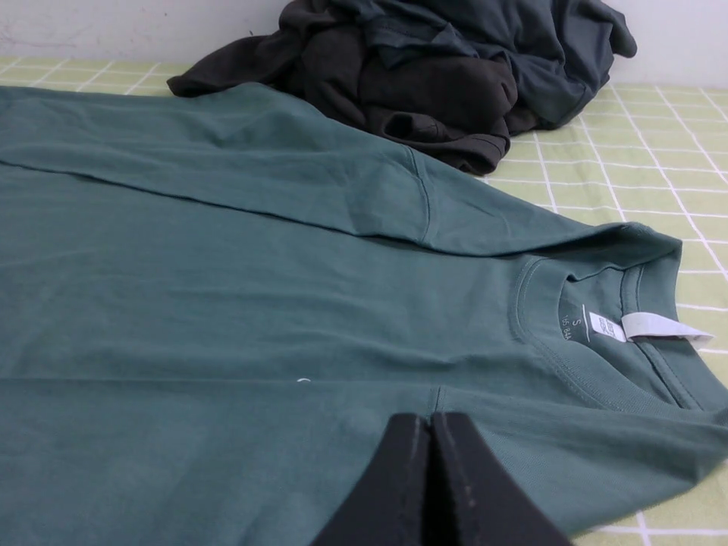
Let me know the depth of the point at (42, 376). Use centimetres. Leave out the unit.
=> 35.6
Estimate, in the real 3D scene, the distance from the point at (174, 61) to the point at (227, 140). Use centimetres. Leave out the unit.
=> 24.2
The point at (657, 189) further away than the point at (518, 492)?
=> Yes.
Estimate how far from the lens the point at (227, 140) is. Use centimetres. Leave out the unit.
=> 56.8
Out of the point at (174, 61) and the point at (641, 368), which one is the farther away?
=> point at (174, 61)
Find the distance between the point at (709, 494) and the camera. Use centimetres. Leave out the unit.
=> 28.8
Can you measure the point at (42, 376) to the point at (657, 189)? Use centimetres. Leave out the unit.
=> 44.4
